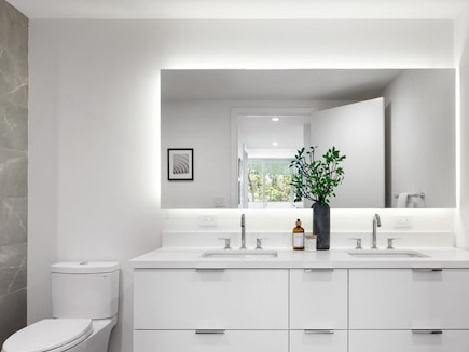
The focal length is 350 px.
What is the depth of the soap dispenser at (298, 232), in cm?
226.6
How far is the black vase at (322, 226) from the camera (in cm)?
223.0
